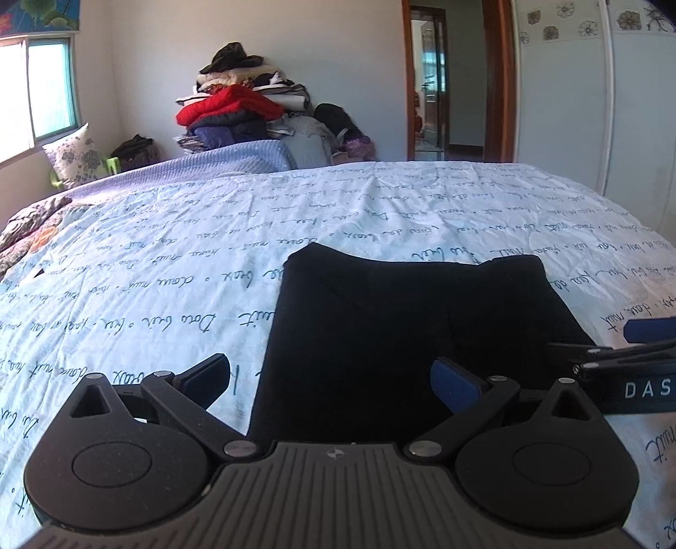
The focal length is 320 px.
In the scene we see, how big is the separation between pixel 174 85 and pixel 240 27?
750 mm

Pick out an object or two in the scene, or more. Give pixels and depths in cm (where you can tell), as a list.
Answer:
- floral pillow (71, 160)
- doorway (430, 80): 345.6 cm
- red jacket (228, 105): 169.2 cm

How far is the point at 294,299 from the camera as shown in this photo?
262 millimetres

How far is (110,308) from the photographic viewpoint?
28.5 cm

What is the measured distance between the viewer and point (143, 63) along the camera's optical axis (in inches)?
74.52

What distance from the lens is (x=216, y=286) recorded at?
0.999 ft

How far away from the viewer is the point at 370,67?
2132 millimetres

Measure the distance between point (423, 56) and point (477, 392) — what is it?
463.8 centimetres

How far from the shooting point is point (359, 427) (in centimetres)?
15.9

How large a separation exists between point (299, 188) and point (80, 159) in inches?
88.32

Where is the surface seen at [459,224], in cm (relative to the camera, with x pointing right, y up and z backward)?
(16.6, 7.4, -38.8)

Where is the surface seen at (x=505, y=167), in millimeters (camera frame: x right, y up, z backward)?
(418, 275, -649)

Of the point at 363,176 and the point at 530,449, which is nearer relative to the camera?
the point at 530,449

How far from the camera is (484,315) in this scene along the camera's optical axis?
8.95 inches

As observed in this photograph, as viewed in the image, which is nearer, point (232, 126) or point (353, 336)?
point (353, 336)

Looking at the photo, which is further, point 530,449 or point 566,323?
point 566,323

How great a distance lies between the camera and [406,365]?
194mm

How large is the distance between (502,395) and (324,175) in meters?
0.618
